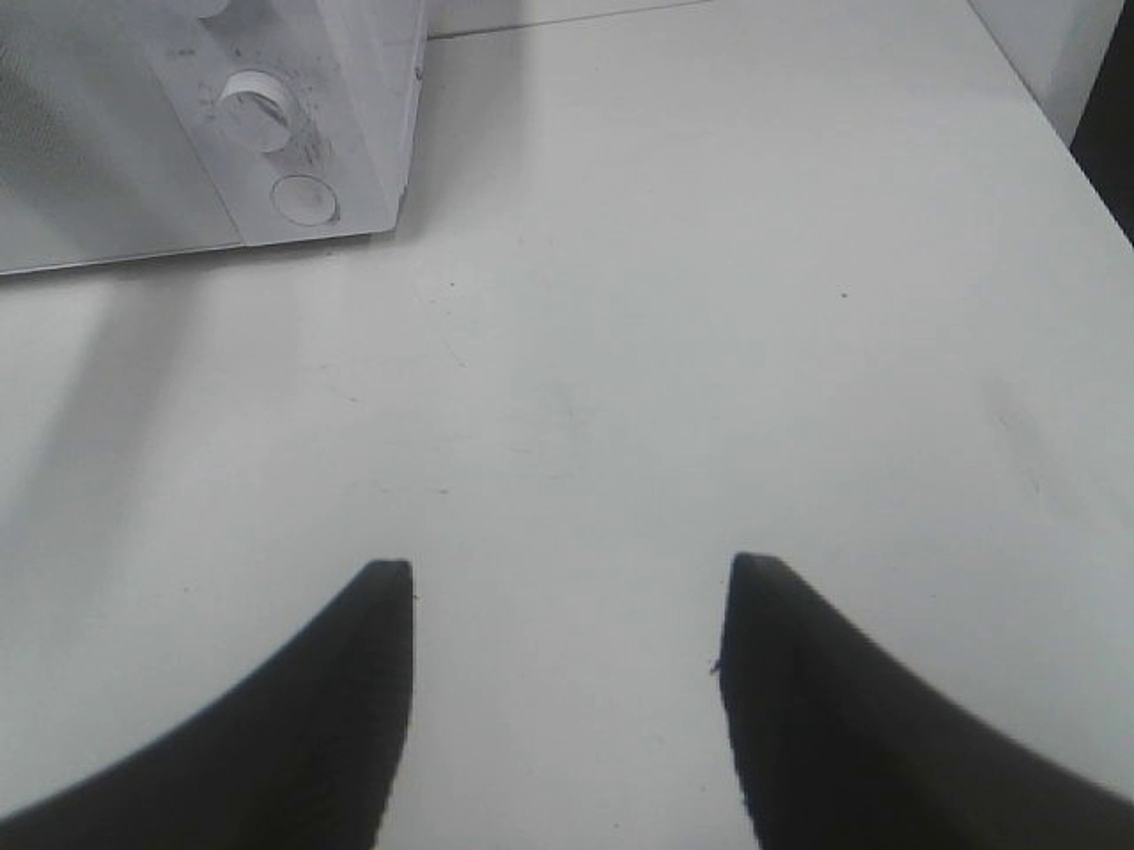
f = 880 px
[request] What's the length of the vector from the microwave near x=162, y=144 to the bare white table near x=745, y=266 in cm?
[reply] 32.3
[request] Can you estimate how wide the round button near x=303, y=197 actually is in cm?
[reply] 3.6
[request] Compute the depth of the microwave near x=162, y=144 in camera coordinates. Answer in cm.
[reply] 47.7
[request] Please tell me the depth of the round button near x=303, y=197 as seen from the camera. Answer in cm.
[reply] 50.7
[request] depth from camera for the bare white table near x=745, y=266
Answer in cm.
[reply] 49.8
